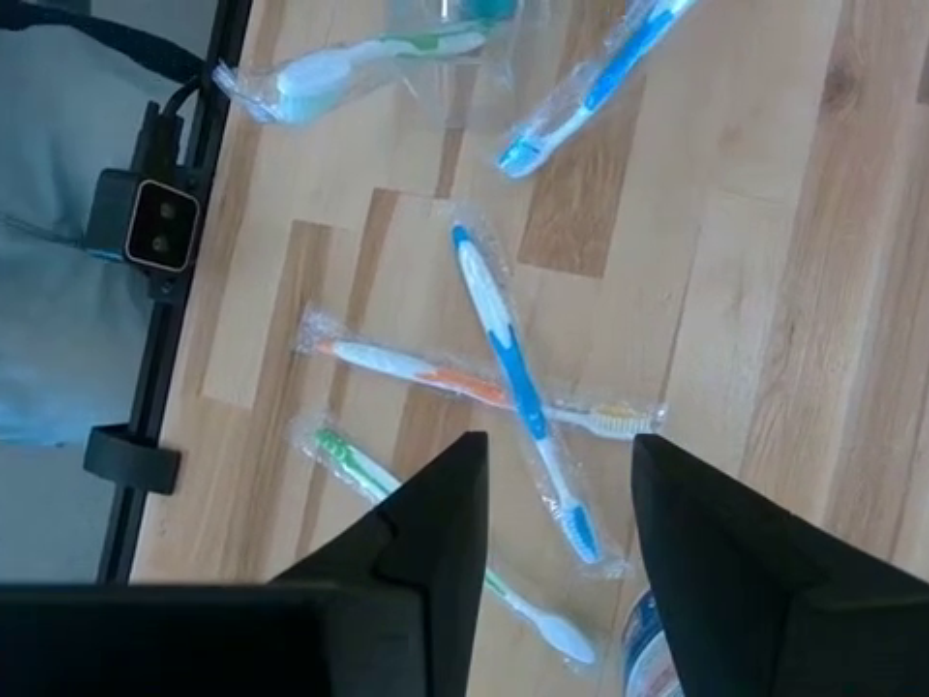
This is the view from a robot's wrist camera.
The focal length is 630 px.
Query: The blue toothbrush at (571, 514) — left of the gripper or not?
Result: no
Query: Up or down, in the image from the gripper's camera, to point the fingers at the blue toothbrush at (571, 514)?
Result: down
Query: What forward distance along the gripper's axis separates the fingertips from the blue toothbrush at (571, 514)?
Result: 180 mm
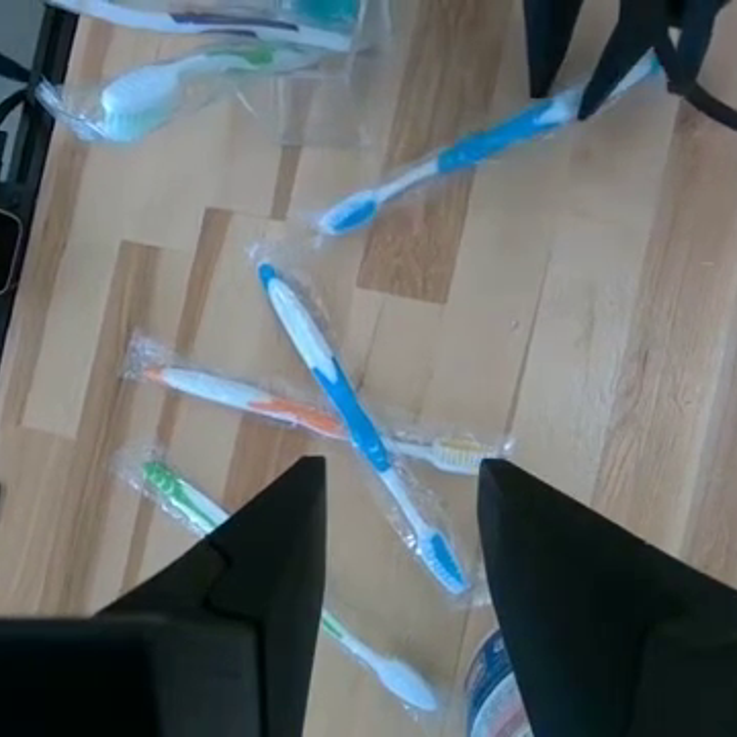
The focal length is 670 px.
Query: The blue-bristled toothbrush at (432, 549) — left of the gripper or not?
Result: no
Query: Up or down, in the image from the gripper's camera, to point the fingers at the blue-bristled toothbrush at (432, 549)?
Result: down
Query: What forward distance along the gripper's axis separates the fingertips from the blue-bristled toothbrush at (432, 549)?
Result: 162 mm
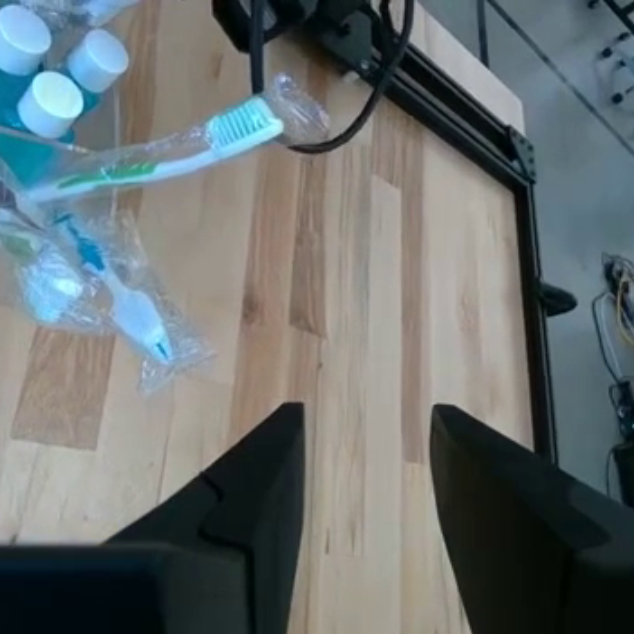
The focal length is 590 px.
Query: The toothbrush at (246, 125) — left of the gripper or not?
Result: yes
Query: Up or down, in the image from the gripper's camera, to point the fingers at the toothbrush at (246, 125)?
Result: up
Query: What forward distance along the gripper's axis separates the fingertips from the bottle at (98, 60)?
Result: 206 mm
